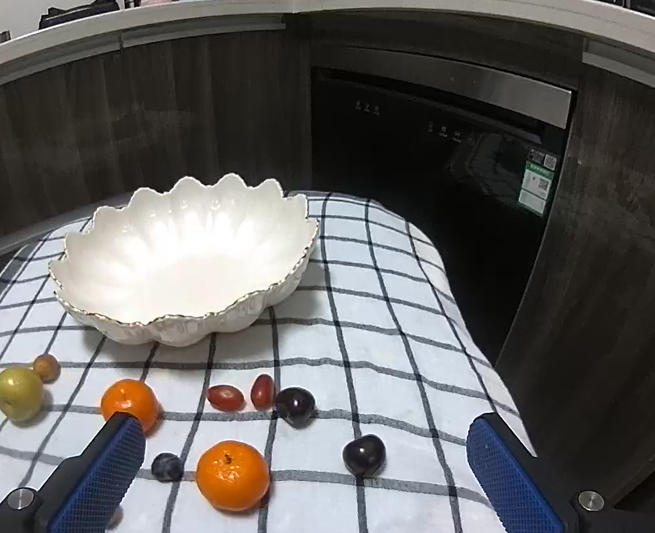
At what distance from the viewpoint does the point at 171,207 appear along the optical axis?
48.8 cm

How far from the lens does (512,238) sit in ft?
1.750

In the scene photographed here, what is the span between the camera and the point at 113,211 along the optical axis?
0.444 m

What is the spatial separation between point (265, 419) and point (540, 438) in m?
0.531

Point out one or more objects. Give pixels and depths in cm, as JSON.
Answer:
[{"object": "white scalloped bowl", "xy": [183, 266], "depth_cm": 44.3}, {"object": "green apple", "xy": [18, 393], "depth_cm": 23.5}, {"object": "blueberry", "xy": [167, 467], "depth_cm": 22.5}]

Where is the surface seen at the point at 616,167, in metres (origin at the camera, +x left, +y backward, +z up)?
(-0.335, -0.358, 0.121)

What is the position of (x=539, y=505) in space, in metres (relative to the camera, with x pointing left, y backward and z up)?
(-0.046, -0.064, -0.049)

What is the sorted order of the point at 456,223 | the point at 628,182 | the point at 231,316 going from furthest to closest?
the point at 456,223
the point at 628,182
the point at 231,316

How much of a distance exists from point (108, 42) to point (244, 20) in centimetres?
28.7

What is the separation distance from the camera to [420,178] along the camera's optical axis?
66.1 cm

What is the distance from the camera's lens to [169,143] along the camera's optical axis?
0.761m

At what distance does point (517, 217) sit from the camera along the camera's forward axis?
0.512 meters

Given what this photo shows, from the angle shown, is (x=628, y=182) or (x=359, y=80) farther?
(x=359, y=80)

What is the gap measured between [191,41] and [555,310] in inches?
31.70

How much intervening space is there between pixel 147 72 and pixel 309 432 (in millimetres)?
724

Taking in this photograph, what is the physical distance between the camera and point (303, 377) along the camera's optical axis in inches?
12.31

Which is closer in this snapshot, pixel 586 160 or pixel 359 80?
pixel 586 160

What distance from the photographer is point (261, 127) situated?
865 mm
